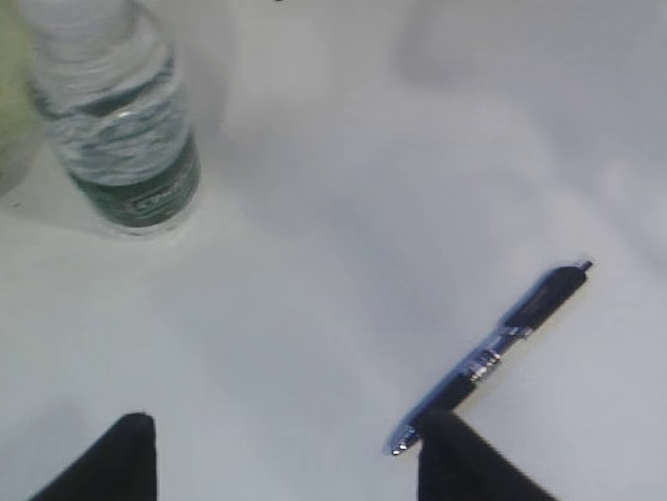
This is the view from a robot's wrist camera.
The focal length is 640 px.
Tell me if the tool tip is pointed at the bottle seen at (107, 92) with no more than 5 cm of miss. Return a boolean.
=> False
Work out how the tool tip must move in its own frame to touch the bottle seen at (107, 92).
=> Left by 6.2 cm, up by 5.7 cm, forward by 13.2 cm
